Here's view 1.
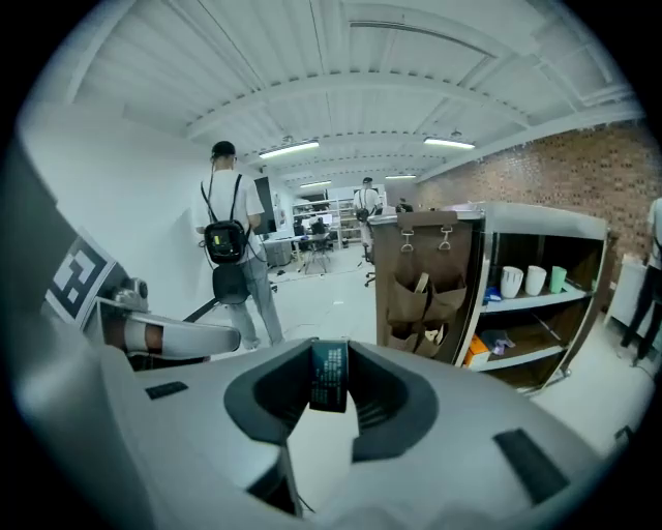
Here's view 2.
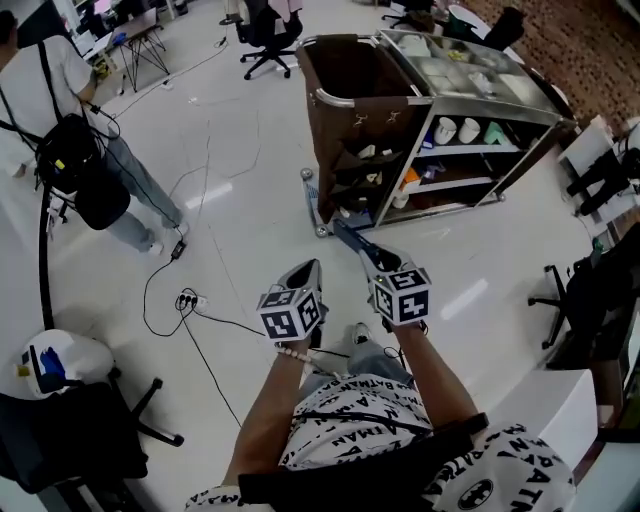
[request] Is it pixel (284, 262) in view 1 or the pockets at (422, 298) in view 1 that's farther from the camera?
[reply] pixel (284, 262) in view 1
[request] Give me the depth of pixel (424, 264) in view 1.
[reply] 39.5 cm
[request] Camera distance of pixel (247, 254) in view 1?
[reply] 102.4 cm
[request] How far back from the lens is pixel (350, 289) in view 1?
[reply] 229.3 cm
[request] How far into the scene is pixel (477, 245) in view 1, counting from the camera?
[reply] 32.7 cm
